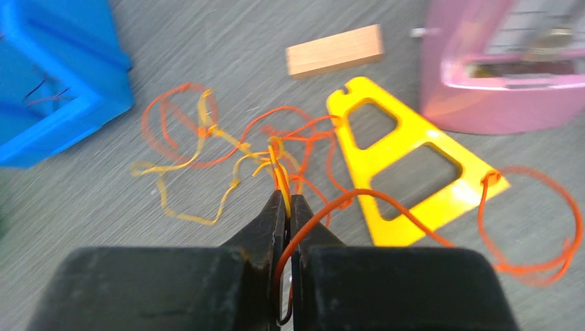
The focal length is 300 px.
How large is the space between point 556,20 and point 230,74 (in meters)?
0.233

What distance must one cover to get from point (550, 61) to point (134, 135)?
0.336m

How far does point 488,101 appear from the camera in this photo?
168mm

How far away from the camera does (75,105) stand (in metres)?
0.261

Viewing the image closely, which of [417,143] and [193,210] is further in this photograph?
[193,210]

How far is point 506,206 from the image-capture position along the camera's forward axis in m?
0.205

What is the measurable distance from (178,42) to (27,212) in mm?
269

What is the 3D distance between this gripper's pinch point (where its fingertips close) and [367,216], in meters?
0.090

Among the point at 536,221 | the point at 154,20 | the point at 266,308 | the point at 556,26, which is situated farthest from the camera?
the point at 154,20

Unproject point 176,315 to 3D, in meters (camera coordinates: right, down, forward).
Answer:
(-0.012, 0.015, 0.030)

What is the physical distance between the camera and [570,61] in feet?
0.471

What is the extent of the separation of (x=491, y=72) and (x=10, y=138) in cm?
42.8

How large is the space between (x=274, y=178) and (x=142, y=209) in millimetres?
147

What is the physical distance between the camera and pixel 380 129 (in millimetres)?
234

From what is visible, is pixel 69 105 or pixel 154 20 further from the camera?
pixel 154 20

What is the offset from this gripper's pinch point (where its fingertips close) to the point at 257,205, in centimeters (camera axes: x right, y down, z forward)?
(-2.9, 1.7, 11.0)

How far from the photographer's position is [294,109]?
25.8 cm

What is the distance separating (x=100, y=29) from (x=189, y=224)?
0.722 feet

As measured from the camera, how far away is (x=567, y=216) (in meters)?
0.194

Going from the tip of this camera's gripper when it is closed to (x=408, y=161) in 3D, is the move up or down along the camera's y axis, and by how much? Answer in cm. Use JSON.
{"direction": "up", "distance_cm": 2.1}

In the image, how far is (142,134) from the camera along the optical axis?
0.306m

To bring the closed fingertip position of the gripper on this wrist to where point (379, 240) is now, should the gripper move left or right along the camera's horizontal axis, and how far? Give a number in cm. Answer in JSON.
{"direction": "right", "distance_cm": 6.4}

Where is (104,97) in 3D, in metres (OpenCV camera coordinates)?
(-0.167, -0.061, 0.260)

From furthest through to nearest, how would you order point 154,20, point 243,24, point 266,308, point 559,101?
point 154,20 → point 243,24 → point 559,101 → point 266,308

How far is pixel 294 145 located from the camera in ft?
0.837

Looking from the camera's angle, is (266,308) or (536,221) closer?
(266,308)

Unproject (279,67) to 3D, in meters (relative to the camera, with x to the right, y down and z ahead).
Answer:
(-0.013, -0.089, 0.266)
